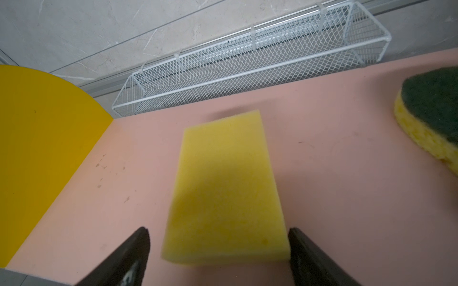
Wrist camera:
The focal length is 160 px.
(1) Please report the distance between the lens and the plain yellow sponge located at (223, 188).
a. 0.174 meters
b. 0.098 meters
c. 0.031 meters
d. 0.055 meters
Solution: b
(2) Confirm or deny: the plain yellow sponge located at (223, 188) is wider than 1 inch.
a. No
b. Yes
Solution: b
